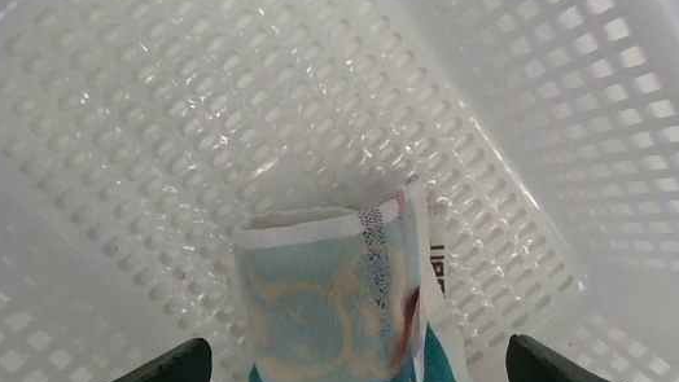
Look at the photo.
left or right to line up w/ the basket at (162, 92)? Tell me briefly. Left, that's it.
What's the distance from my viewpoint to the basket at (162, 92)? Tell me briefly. I'd say 8.4 inches.
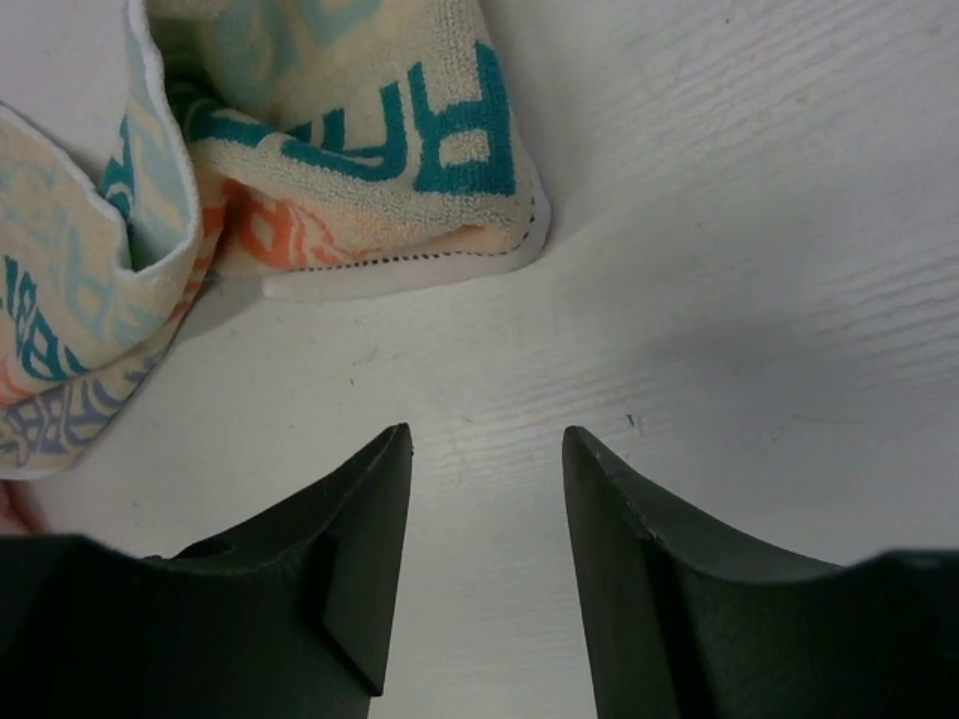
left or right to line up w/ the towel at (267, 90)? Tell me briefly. Left, that's it.
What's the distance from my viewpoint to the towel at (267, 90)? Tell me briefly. I'd say 7.7 inches.
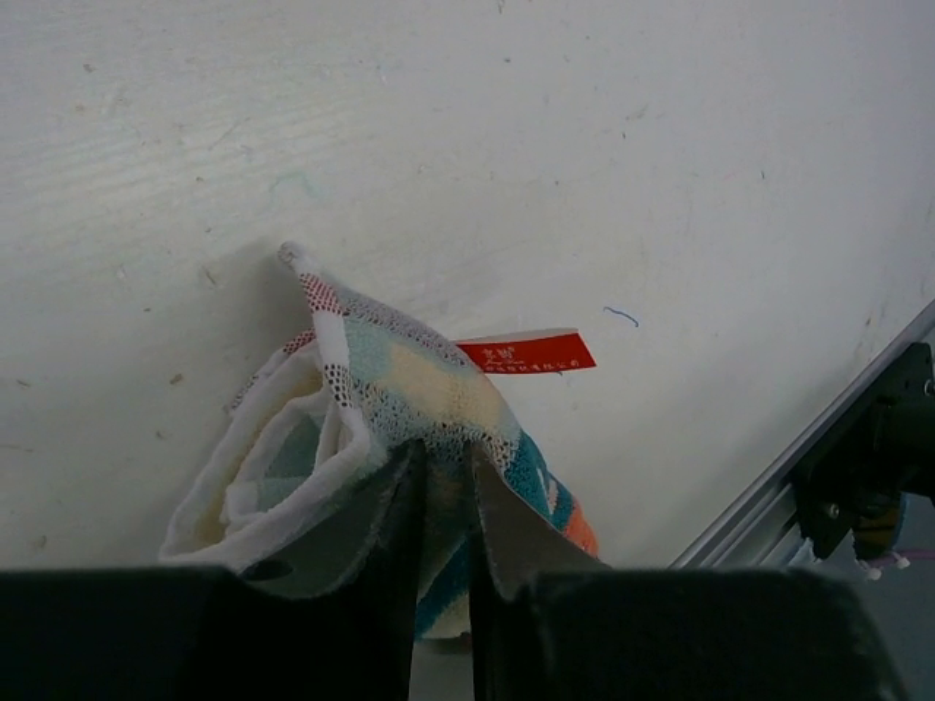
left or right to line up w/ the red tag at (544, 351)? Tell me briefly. Right, that's it.
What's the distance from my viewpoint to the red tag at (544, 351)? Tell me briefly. I'd say 6.4 inches.
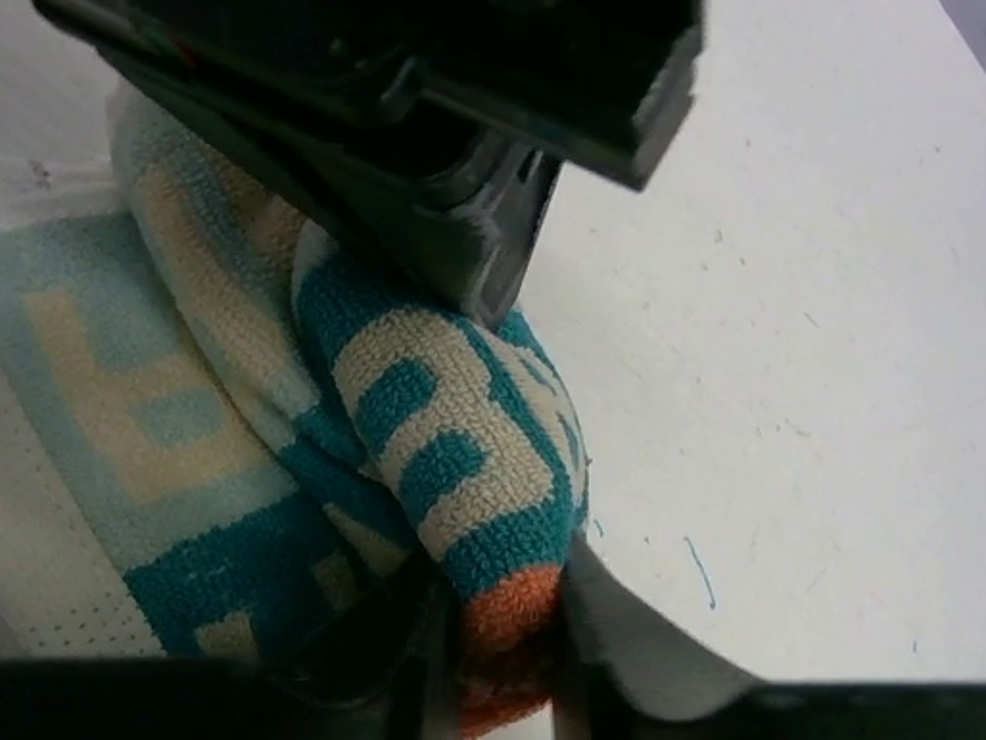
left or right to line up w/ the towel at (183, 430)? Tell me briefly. Left, that's it.
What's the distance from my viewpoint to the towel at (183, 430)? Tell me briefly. I'd say 5.0 inches.
